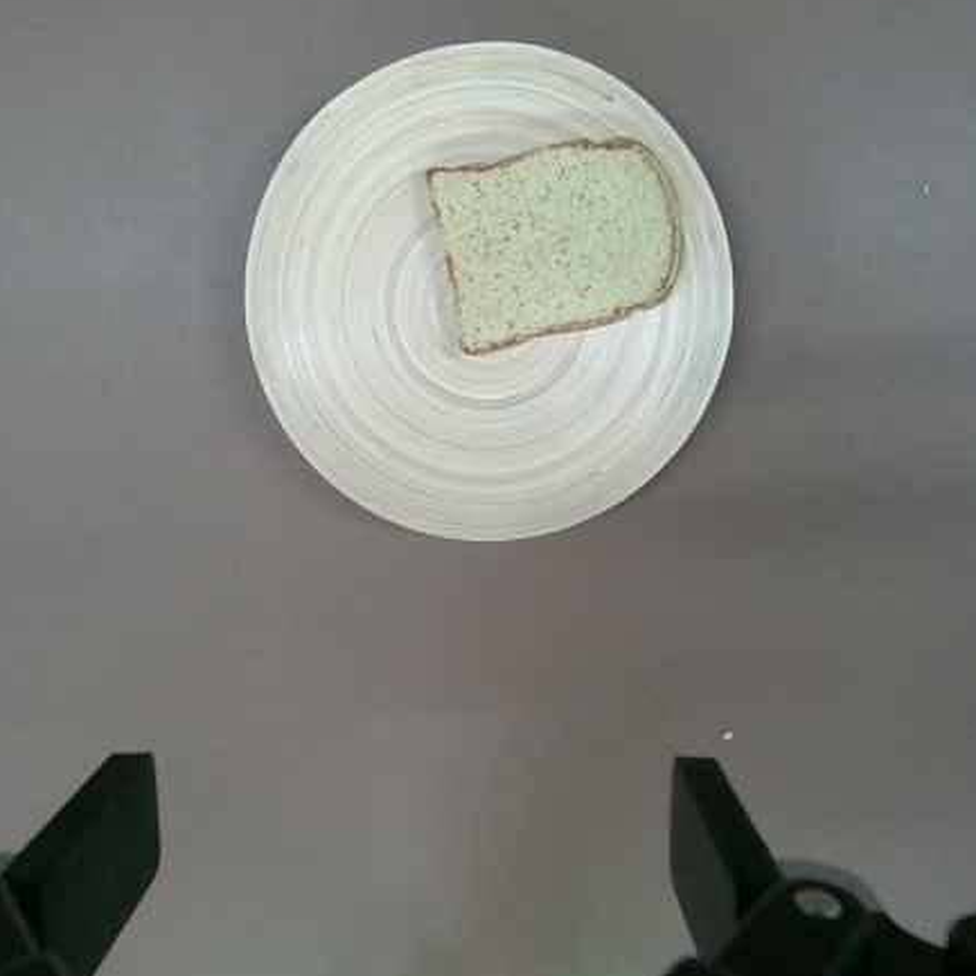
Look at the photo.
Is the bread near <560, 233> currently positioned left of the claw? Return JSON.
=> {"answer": false}
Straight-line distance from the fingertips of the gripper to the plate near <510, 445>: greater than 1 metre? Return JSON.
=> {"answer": false}
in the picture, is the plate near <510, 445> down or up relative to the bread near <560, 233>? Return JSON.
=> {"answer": "down"}
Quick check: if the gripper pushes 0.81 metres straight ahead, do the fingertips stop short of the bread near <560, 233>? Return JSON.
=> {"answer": false}
